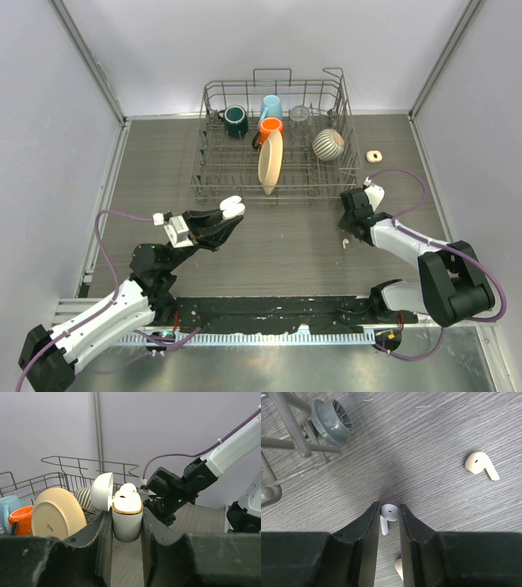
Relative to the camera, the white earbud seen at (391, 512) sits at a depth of 14.3 cm.
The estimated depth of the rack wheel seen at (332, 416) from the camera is 10.4 cm.
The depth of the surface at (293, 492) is 16.3 cm.
